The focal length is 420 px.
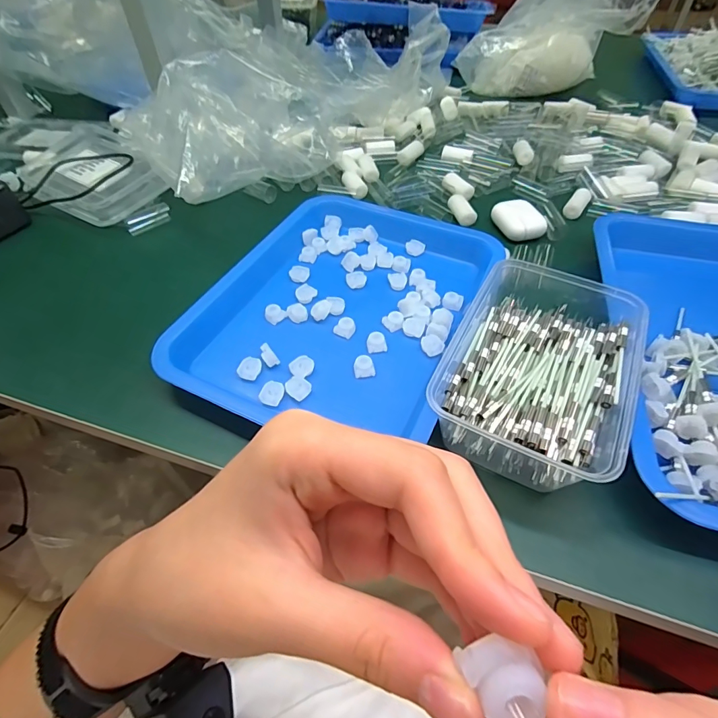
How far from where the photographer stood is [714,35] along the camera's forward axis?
2.460 ft

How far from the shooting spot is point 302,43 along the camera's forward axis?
812 mm

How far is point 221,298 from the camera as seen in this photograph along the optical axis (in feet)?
1.23

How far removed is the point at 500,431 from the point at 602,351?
97 millimetres

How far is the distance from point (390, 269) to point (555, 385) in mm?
203

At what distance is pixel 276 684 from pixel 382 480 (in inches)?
13.58

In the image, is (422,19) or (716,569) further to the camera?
(422,19)

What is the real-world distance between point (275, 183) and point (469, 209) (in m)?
0.24

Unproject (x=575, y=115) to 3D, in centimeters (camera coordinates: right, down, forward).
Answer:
(31.5, -35.4, 60.7)

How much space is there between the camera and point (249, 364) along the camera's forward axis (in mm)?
338

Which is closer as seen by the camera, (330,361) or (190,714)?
(190,714)

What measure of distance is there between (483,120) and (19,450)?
1.10 meters

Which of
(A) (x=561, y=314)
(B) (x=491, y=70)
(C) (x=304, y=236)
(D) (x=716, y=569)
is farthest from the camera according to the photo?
(B) (x=491, y=70)

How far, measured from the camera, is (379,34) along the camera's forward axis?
2.695 ft

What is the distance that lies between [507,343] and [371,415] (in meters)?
0.12

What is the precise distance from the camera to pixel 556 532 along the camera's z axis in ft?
0.88

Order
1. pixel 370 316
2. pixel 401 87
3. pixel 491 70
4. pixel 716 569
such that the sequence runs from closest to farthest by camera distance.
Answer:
pixel 716 569
pixel 370 316
pixel 401 87
pixel 491 70

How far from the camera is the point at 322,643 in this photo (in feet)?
0.33

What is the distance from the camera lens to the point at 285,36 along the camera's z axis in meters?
0.79

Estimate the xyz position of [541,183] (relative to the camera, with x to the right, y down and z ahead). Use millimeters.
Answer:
(230, -222, 527)

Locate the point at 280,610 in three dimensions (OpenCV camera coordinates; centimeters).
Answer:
(-2.0, 6.3, 10.5)

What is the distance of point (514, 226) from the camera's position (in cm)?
44.9

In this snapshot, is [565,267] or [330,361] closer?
[330,361]
